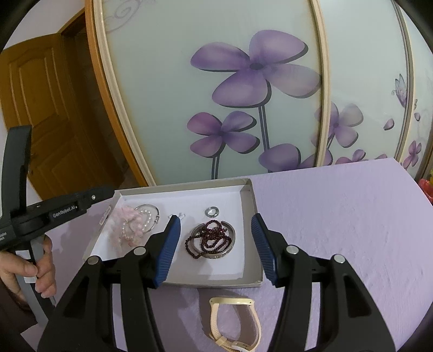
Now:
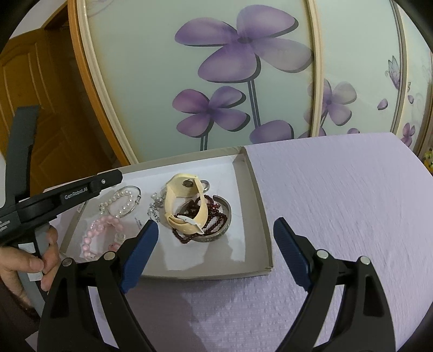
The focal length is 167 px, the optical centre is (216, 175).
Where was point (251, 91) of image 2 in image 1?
[262, 116]
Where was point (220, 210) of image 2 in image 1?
[227, 234]
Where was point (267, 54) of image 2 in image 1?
[278, 80]
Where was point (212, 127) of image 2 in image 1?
[223, 149]
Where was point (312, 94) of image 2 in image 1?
[319, 119]
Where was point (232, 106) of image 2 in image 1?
[243, 130]
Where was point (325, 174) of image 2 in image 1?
[319, 205]
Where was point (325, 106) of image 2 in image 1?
[332, 129]
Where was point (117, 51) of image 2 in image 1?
[135, 70]
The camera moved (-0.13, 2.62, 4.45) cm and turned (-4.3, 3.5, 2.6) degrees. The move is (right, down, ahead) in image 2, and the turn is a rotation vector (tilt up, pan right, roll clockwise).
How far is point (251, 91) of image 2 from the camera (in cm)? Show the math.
Same point in image 1: (262, 116)
Lens distortion: too large to triangulate
Depth by eye ≈ 53.1 cm
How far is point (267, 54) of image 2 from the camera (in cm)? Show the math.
Same point in image 1: (278, 80)
Lens distortion: too large to triangulate
Depth by eye ≈ 43.5 cm
